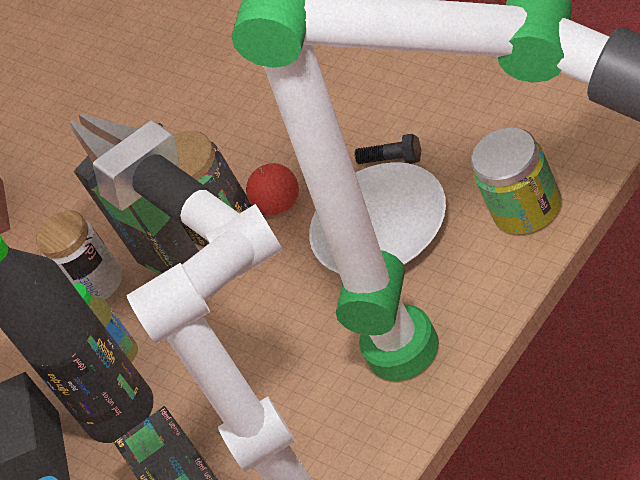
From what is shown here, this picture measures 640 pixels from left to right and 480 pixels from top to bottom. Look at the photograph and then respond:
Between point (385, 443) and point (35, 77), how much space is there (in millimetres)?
869

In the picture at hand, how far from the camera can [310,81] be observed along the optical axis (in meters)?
1.68

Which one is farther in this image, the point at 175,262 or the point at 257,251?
the point at 175,262

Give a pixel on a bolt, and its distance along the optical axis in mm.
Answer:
(391,151), 2191 mm

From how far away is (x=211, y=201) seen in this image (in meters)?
1.81

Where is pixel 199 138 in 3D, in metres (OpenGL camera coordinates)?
(-0.140, 0.118, -2.173)

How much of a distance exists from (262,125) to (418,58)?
0.693 ft

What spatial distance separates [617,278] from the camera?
2.86m

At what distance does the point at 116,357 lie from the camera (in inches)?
80.30

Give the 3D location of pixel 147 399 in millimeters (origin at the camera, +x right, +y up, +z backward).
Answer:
(-194, -179, -2097)

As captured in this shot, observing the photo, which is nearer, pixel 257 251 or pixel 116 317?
pixel 257 251

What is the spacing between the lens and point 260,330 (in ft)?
6.96

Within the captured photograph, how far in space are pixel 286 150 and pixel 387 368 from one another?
0.41 meters

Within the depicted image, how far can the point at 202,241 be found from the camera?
2224 mm

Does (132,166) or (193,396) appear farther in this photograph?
(193,396)

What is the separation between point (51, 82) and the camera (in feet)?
8.32

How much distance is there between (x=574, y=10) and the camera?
3255mm

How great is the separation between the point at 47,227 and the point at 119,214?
10.3cm
